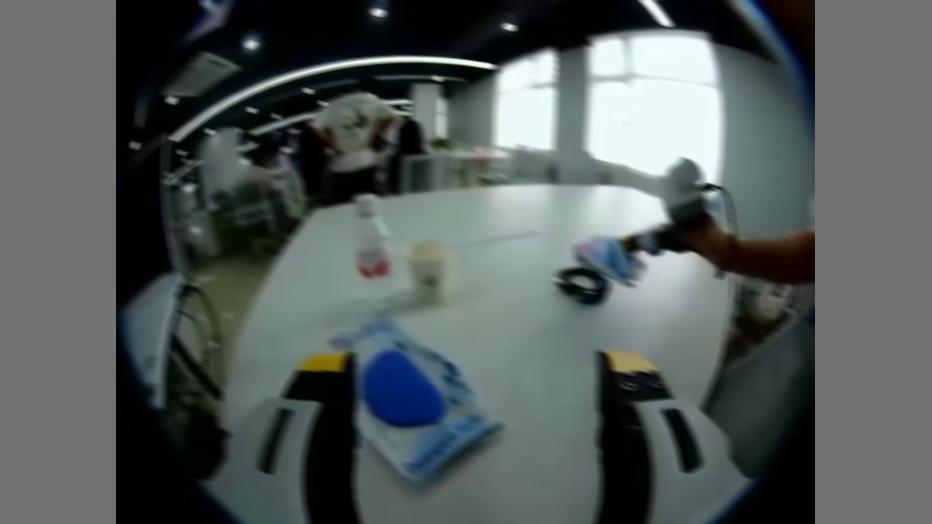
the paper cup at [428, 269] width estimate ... 5.5 cm.
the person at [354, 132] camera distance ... 137.2 cm.
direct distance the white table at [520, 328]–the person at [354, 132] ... 174.4 cm.
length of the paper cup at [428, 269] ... 9.0 cm.
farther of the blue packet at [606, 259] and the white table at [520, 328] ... The white table.
